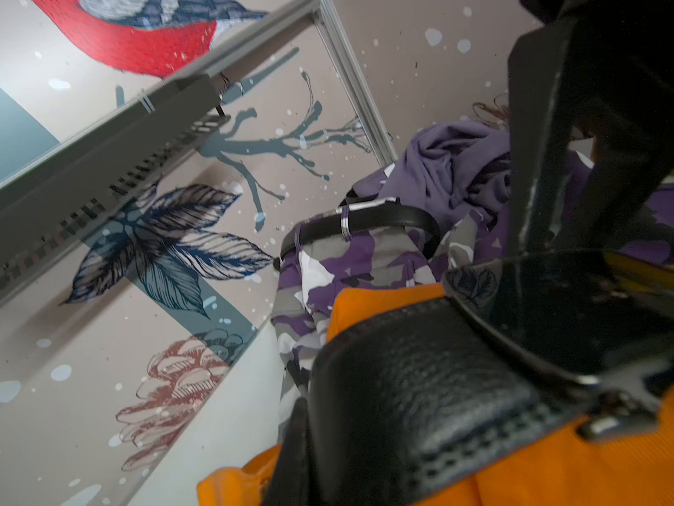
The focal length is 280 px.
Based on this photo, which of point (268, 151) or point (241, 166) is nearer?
point (241, 166)

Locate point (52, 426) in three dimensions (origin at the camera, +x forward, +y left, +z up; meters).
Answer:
(0.404, 0.433, -0.248)

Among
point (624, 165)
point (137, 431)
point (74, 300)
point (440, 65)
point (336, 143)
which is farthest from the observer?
point (336, 143)

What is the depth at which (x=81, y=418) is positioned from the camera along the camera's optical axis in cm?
42.6

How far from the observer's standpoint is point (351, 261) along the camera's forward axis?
0.454 m

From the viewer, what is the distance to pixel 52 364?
0.401m

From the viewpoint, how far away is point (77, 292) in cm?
41.5

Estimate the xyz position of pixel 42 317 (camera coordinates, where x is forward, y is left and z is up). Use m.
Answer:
(0.390, 0.437, -0.090)

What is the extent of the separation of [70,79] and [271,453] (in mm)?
557

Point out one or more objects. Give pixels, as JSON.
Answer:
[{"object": "buckle", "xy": [570, 315]}, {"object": "strap", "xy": [416, 394]}]

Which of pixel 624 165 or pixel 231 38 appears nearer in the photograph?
pixel 624 165

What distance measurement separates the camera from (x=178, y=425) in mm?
521

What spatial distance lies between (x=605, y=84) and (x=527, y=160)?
0.027 m

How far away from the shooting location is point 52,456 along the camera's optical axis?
15.95 inches

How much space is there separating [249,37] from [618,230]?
618 mm

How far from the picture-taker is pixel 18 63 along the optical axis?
355mm

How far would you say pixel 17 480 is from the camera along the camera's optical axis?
0.381 metres

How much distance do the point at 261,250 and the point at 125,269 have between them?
0.253m
